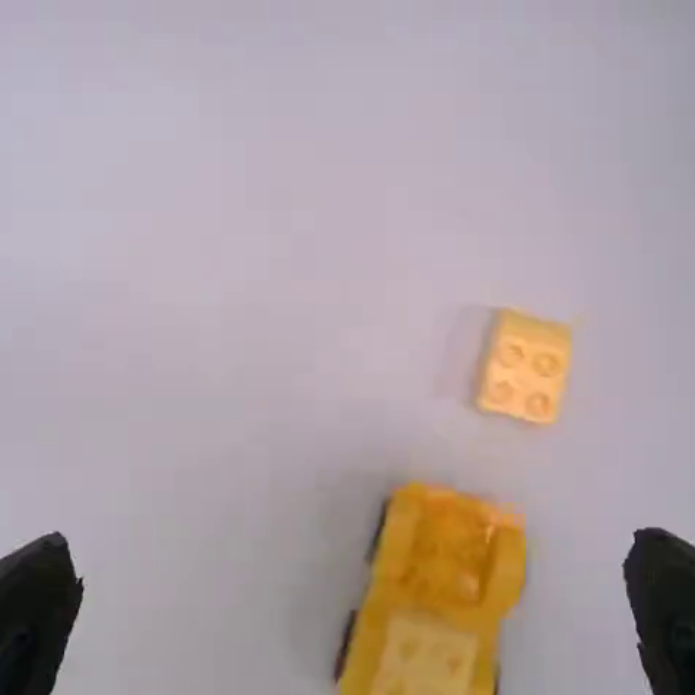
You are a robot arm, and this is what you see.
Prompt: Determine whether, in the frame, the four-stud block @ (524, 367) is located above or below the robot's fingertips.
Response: Above

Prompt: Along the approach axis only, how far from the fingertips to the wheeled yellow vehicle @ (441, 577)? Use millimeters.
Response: 80 mm

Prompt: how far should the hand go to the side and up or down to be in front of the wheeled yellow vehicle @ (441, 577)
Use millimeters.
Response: Right: 32 mm, then down: 90 mm

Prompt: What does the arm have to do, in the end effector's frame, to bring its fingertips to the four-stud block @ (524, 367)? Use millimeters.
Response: Right: 67 mm, then down: 29 mm, then forward: 128 mm

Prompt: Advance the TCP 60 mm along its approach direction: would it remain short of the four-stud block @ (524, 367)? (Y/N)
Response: Y

